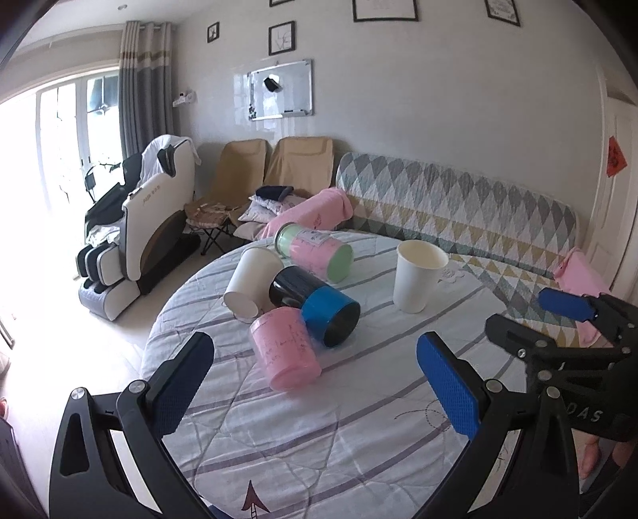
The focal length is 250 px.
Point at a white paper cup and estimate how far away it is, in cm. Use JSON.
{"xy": [251, 284], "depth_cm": 31.8}
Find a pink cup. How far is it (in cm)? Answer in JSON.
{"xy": [285, 353], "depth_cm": 21.6}
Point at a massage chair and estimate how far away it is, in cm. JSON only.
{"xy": [148, 224], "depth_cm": 135.5}
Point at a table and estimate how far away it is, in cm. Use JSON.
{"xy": [339, 439], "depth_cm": 18.1}
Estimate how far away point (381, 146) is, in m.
1.38
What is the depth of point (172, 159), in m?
1.52
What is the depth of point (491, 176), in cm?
112.2
